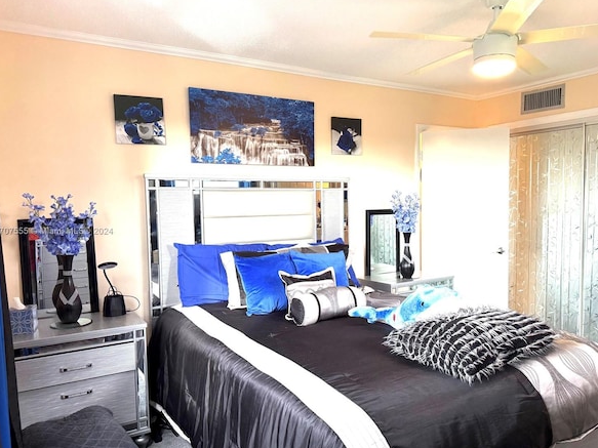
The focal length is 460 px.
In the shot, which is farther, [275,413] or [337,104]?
[337,104]

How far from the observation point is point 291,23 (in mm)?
2730

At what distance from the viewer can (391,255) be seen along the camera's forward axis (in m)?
4.21

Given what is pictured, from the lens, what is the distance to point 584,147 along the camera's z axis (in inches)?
155

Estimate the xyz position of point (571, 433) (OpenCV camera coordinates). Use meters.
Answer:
(1.06, 0.82, 1.74)

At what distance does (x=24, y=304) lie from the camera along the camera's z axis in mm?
2761

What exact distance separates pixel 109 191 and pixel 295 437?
215 centimetres

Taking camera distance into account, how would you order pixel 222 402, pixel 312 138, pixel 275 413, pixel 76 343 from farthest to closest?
pixel 312 138, pixel 76 343, pixel 222 402, pixel 275 413

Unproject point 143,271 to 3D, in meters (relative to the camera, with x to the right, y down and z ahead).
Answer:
(-1.06, 0.32, 3.14)

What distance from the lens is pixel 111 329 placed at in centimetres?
253

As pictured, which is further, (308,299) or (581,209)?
(581,209)

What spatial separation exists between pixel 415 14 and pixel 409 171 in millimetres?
1910

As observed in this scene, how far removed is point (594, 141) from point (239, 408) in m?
3.73

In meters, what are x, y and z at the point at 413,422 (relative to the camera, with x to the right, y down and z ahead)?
(0.37, 0.64, 1.46)

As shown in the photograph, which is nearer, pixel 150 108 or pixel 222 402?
pixel 222 402

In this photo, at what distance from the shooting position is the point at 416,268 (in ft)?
14.6

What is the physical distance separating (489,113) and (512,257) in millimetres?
1496

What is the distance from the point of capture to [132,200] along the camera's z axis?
10.1 ft

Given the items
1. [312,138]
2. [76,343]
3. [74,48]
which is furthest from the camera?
[312,138]

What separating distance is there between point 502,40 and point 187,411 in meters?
2.42

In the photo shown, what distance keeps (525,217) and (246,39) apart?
3.16 metres

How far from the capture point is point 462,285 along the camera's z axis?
4.25 metres

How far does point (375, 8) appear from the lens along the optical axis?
254 centimetres
